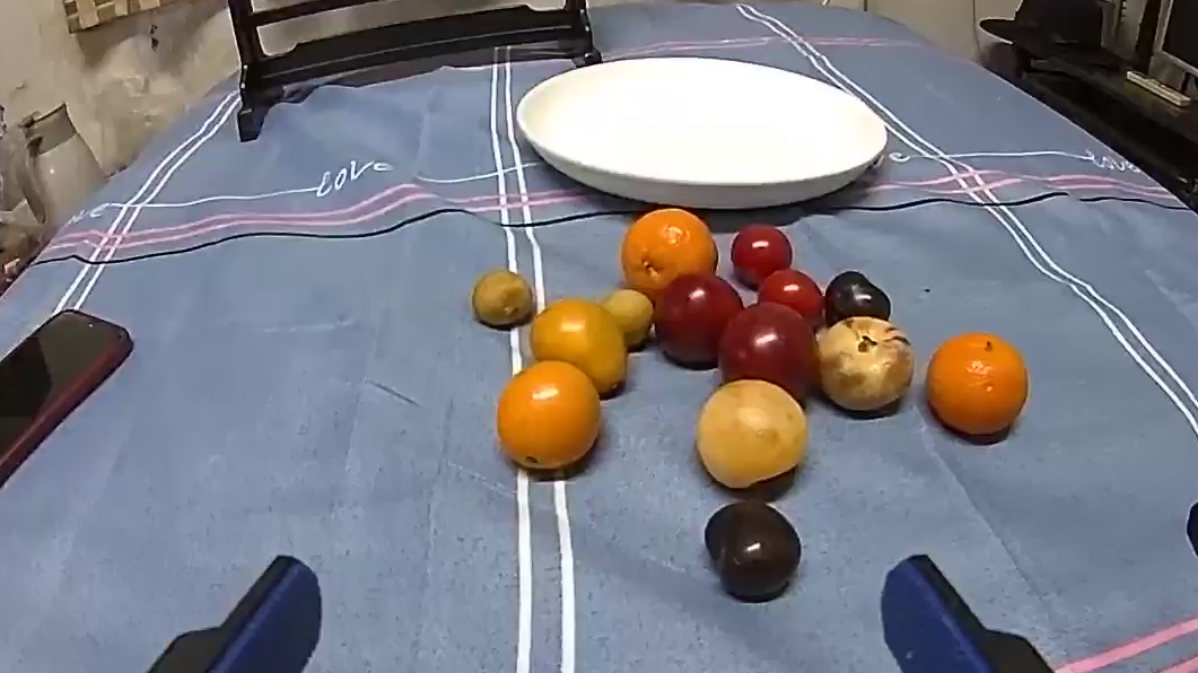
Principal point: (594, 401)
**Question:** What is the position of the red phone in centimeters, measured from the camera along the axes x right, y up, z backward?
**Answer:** (-32.5, -1.2, -28.9)

